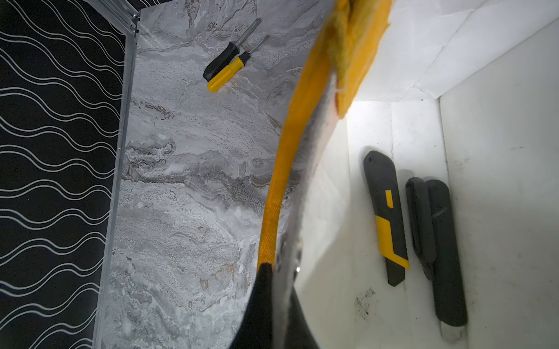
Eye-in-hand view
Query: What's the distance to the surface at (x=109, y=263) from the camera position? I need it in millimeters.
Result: 342 mm
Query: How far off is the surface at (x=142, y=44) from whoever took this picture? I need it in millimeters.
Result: 419 mm
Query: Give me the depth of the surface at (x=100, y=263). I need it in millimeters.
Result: 353 mm
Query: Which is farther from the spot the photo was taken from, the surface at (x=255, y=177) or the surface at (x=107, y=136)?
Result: The surface at (x=107, y=136)
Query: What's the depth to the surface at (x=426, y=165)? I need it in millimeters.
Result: 252 mm
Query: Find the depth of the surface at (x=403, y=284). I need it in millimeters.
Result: 238 mm
